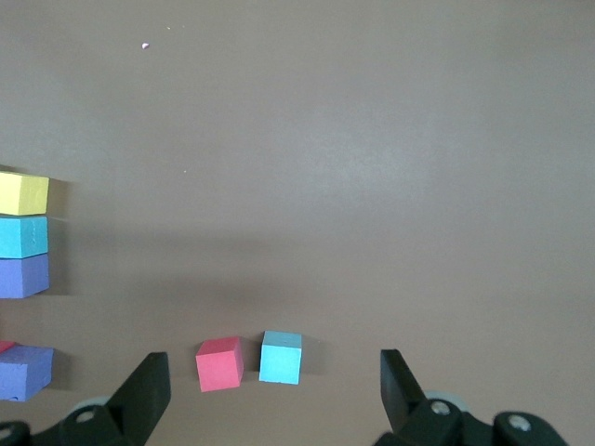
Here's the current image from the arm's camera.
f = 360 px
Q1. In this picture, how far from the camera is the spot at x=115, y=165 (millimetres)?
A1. approx. 573mm

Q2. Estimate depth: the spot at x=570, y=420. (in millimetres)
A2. approx. 626mm

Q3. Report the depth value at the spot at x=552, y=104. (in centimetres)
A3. approx. 57.4cm

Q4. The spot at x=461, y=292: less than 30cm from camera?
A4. no

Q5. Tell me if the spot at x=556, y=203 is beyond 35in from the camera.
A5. no

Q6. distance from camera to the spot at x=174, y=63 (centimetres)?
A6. approx. 55.9cm

